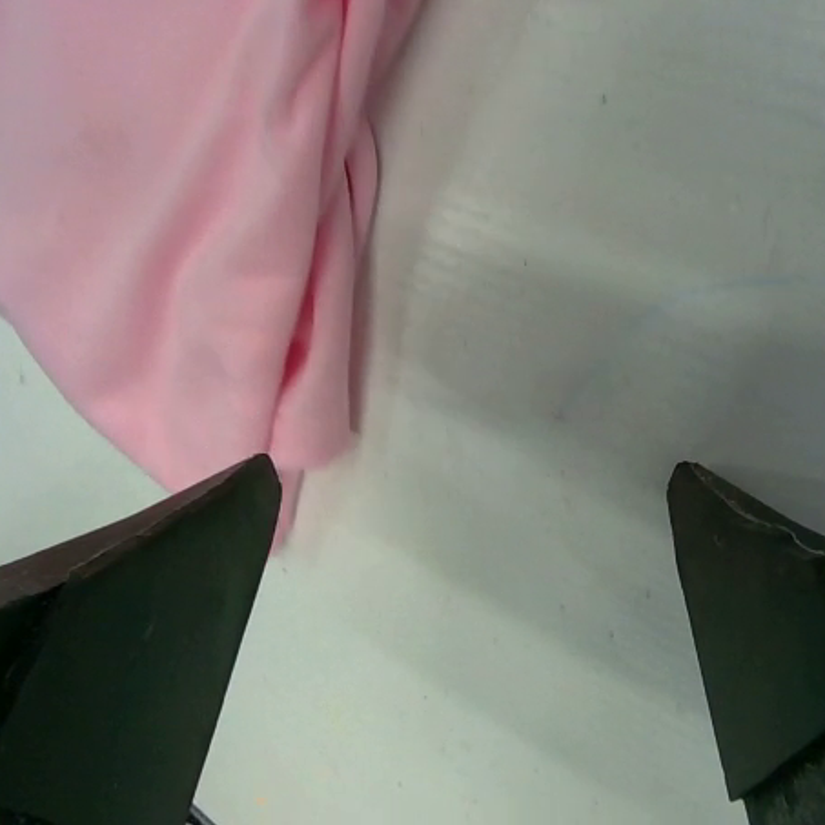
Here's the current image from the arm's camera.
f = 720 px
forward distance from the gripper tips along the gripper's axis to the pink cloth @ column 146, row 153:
4 in
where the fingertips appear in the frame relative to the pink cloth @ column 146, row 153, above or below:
Below
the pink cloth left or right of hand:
Left
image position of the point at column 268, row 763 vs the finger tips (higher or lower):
Lower
